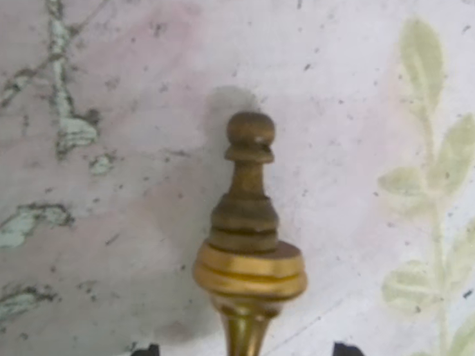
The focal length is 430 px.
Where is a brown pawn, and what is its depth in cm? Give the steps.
Location: (244, 182)
Opposite edges: (200, 287), (305, 274)
Span in the image = sqrt((305 - 200)^2 + (287 - 274)^2) = 106 px
Physical span ≈ 2.3 cm
Distance = focal length * physical span / span in the image = 430 * 2.3 / 106 = 9.3 cm
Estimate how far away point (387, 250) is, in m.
0.127
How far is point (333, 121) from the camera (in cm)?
11.0
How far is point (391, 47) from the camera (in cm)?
11.0
